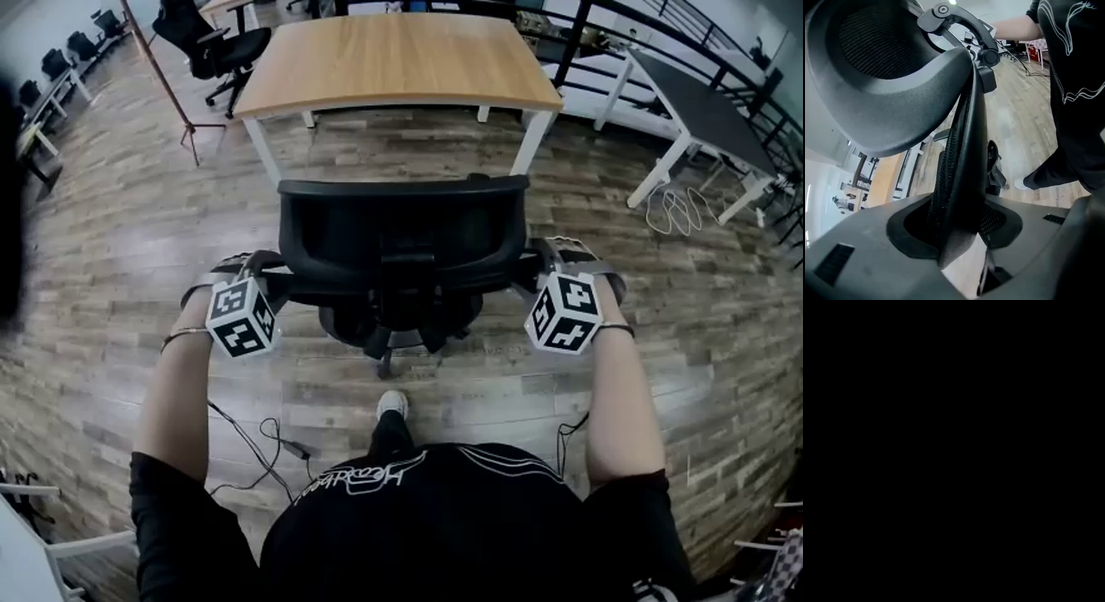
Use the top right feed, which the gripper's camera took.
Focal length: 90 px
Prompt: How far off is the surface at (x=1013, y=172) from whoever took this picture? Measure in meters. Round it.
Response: About 0.84 m

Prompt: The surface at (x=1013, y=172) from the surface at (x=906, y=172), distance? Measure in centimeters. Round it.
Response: About 182 cm

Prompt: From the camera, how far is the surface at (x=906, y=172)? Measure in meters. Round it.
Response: About 1.64 m

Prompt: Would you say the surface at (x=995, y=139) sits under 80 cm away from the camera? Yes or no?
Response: No

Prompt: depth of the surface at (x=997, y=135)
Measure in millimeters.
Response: About 1146 mm

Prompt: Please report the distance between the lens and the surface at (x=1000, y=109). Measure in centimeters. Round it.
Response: About 131 cm

